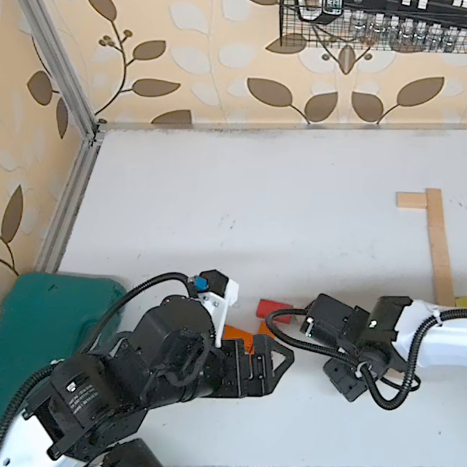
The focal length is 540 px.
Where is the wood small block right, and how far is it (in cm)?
(406, 201), 109.2 cm
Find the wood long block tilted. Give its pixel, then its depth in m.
(435, 220), 1.063 m
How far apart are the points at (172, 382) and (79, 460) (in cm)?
10.8
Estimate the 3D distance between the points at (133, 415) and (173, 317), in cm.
9.5
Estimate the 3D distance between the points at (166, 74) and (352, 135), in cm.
42.7
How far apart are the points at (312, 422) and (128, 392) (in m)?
0.422
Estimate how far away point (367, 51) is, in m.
1.110
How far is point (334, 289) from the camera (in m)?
0.977
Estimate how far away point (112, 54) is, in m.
1.118
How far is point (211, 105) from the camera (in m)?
1.216
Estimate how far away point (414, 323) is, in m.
0.606
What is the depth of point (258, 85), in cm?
118.0
